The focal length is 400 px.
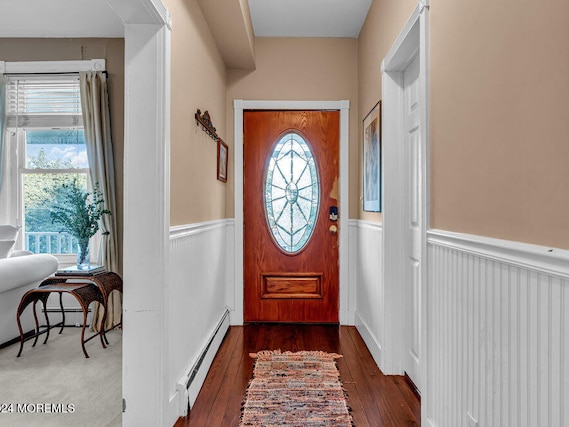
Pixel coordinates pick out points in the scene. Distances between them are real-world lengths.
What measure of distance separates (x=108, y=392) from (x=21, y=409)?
0.40 meters

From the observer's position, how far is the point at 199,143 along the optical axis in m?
2.47

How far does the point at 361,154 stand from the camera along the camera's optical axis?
3365mm

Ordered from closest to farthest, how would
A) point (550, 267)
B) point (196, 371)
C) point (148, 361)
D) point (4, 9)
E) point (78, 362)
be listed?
point (550, 267) → point (148, 361) → point (196, 371) → point (78, 362) → point (4, 9)

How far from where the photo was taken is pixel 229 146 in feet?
11.7

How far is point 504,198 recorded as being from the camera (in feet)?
3.48

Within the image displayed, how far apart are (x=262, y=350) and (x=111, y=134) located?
2343mm

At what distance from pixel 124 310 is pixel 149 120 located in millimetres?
821

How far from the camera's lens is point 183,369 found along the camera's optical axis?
205 cm

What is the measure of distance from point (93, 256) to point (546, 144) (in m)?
3.75

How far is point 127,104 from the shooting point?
5.62ft

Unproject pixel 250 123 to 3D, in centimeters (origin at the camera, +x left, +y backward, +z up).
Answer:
(31, -359, 82)

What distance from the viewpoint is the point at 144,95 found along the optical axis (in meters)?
1.70

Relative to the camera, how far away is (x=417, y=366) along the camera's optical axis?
2205mm

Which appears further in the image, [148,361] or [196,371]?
[196,371]

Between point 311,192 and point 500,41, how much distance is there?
2548 mm

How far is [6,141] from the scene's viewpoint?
3.75 m

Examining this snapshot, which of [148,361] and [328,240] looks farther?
[328,240]

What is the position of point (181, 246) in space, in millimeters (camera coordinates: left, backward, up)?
(522, -2024, -167)

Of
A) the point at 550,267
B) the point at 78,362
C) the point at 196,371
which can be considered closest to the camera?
the point at 550,267

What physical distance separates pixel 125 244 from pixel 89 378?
1.21 metres

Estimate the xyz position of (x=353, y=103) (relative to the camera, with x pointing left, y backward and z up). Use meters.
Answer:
(-0.62, -3.52, 0.98)

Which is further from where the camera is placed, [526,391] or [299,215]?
[299,215]
